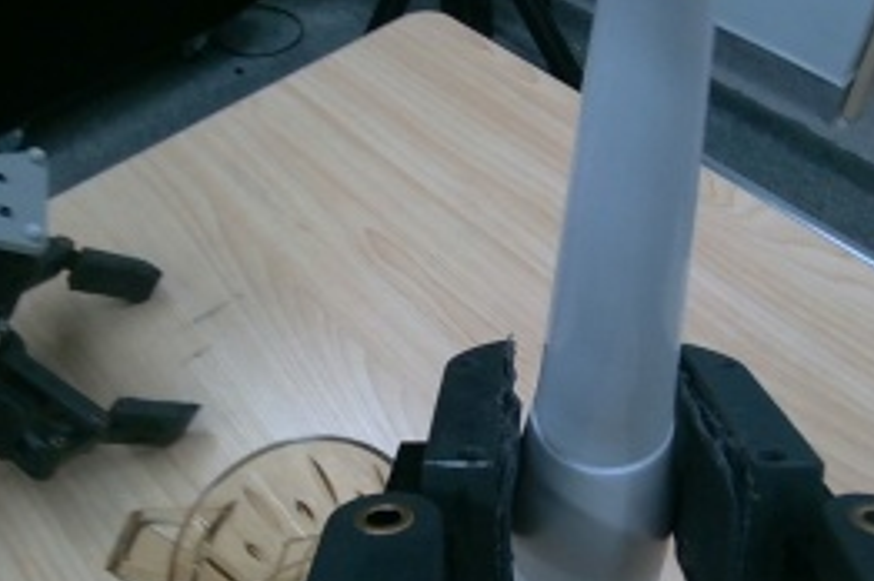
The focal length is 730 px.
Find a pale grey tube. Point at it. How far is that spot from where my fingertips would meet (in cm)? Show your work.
Where the fingertips would meet: at (583, 399), depth ≈ 11.2 cm
Pale grey tube: at (592, 495), depth ≈ 8.7 cm
Ahead = object depth - fingertip depth = 8.7 - 11.2 = -2.5 cm
Right of the fingertips ≈ -0.1 cm
Down from the fingertips ≈ 1.0 cm
Straight-line distance = √(ahead² + right² + down²) = √((-2.5)² + (-0.1)² + 1.0²) = 2.7 cm
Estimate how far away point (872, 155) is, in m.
1.355
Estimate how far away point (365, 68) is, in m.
0.516
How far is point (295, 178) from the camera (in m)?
0.452
